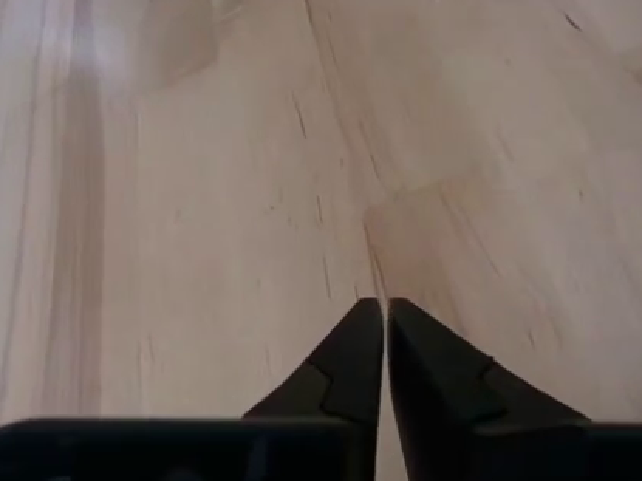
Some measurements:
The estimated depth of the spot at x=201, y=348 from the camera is 17.3 centimeters.
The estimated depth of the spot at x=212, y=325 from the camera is 17.5 centimeters.
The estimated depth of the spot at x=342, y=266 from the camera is 16.4 centimeters.
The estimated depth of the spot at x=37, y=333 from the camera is 20.9 centimeters.
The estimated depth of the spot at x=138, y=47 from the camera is 26.5 centimeters.
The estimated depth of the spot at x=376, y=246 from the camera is 16.1 centimeters.
